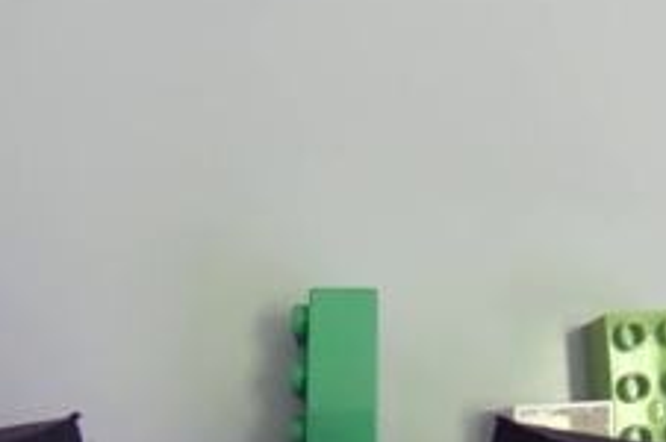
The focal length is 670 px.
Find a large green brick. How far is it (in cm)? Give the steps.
Pixel: (337, 322)
Edges: (305, 404), (376, 405)
Size in the image = √((376 − 305)² + (405 − 404)²) = 71 px
Real size ≈ 1.8 cm
Depth = focal length × real size / size in the image = 670 × 1.8 / 71 = 17.0 cm
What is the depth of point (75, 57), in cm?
24.3
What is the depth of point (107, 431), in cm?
20.4
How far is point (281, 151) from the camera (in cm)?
22.7
